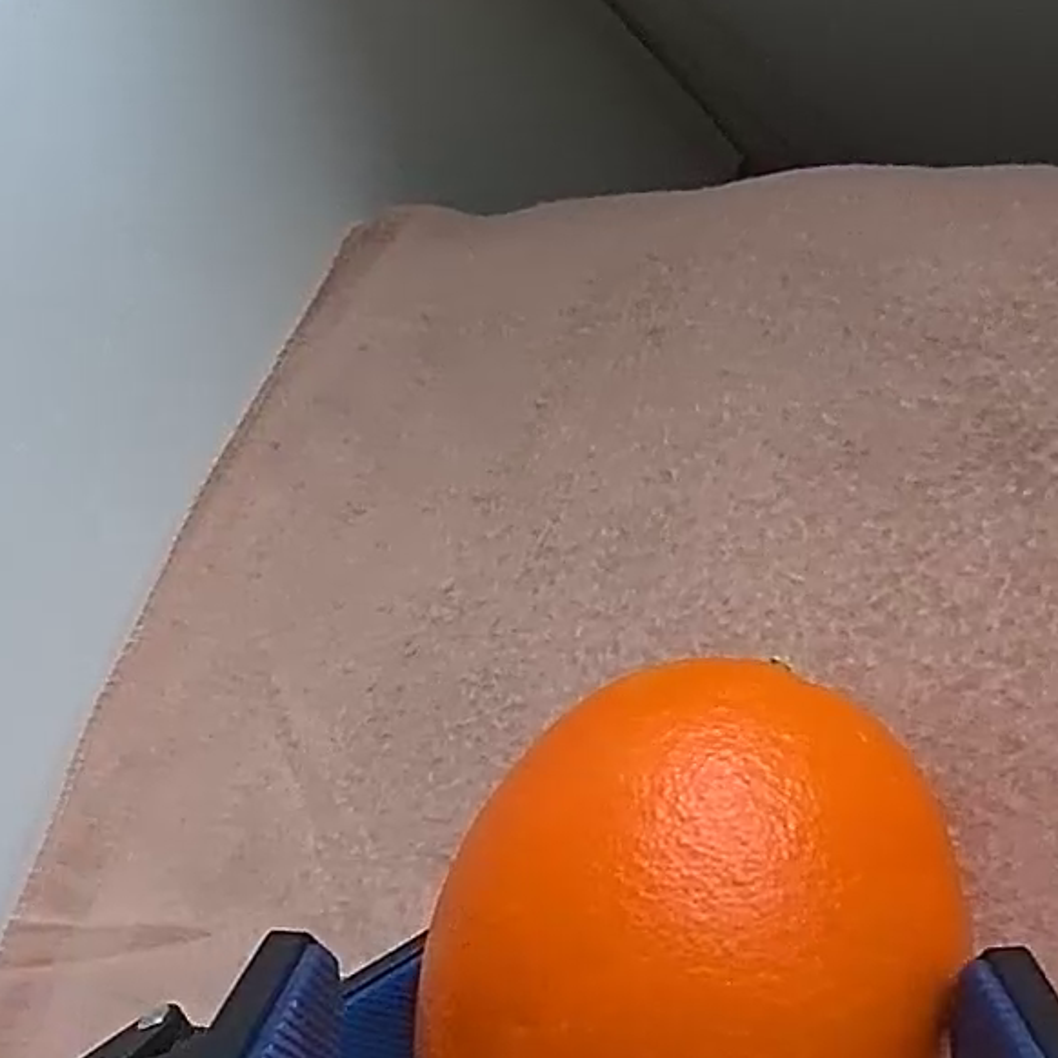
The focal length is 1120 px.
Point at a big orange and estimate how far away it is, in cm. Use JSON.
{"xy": [698, 922], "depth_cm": 10.7}
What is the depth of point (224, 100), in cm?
29.0
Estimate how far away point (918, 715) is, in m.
0.16
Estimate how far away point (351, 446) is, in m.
0.28
